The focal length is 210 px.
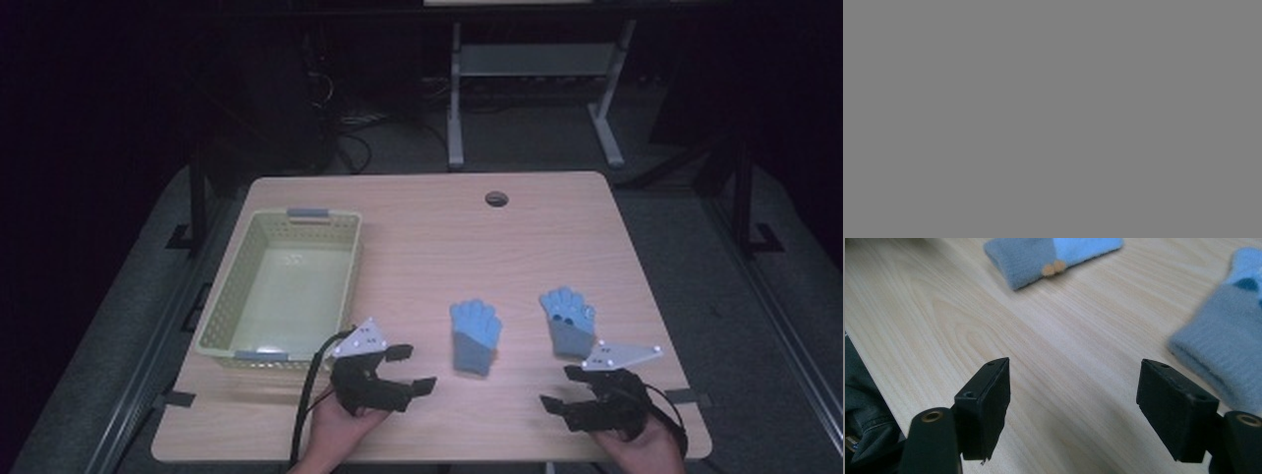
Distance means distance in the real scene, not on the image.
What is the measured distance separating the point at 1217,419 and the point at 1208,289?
12.9 cm

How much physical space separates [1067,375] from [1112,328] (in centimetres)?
4.6

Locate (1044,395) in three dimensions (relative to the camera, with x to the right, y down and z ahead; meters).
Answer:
(-0.006, 0.024, 0.133)

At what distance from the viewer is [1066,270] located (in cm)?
18.1

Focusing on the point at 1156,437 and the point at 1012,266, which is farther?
the point at 1012,266

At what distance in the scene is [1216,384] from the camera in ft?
0.379

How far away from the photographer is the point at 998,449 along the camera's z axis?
0.121m

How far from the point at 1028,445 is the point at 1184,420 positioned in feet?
0.272

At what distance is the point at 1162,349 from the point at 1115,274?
0.073 meters

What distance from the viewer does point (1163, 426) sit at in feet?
0.259

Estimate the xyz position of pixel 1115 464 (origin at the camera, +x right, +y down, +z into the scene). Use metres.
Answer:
(0.033, 0.057, 0.111)

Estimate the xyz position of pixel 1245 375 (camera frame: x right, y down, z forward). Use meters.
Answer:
(0.097, 0.010, 0.107)

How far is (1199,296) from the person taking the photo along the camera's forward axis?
15.2 centimetres

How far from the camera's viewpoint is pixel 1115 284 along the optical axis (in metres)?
0.167

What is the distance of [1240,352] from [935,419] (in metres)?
0.144

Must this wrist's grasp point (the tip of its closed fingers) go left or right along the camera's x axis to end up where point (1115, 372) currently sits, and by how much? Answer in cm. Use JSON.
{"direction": "right", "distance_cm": 3.0}

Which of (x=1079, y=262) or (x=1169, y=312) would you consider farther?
(x=1079, y=262)

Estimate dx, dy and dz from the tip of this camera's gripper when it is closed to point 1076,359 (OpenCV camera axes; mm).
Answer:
(7, -4, 29)

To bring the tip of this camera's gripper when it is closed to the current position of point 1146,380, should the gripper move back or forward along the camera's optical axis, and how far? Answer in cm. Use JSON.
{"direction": "back", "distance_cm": 2.1}

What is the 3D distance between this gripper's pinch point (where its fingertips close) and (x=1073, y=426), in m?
0.035

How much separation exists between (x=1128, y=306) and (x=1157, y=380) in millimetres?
88

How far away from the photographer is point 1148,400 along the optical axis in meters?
0.089

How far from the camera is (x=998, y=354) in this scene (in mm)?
150

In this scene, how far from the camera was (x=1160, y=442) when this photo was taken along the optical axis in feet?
0.370
